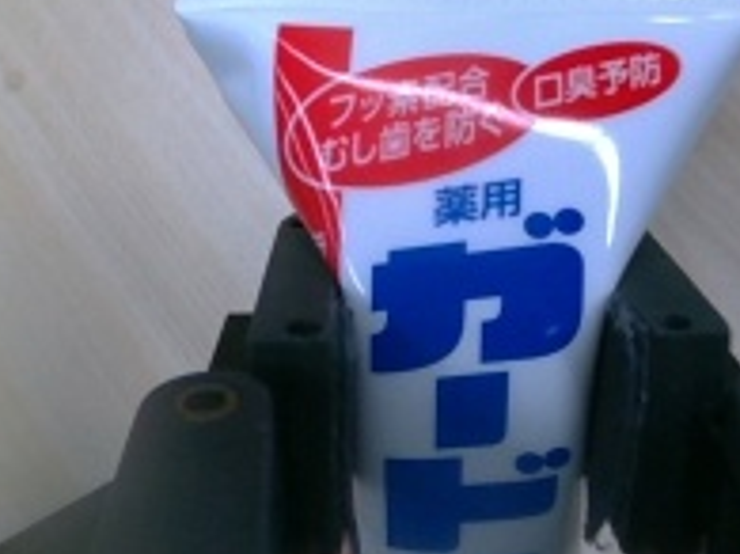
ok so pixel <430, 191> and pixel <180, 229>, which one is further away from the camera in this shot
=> Pixel <180, 229>
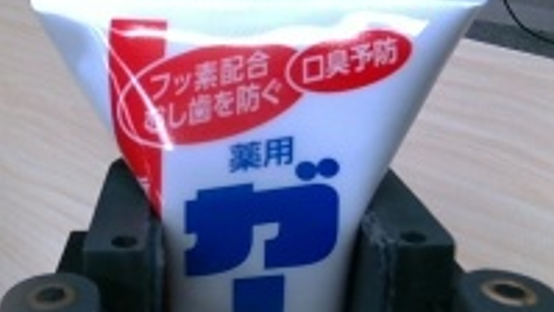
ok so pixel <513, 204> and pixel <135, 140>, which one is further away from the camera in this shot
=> Pixel <513, 204>
